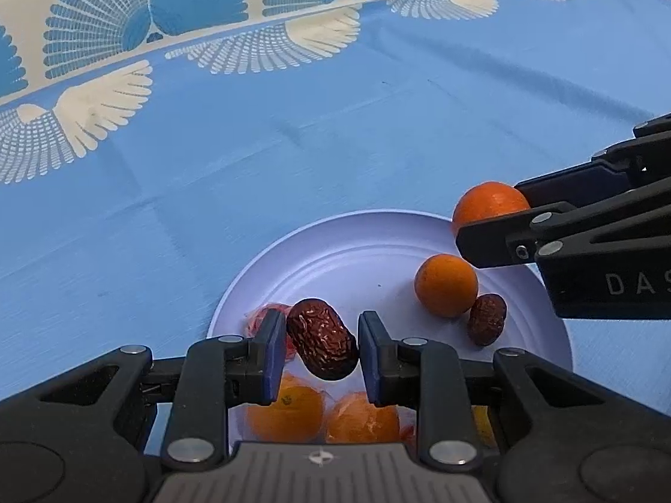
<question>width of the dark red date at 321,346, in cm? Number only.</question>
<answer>2.0</answer>
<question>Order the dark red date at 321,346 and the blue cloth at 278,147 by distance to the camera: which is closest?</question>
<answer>dark red date</answer>
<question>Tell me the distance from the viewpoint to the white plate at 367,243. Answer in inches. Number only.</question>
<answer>11.6</answer>
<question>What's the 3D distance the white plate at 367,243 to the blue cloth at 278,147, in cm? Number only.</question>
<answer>14.4</answer>
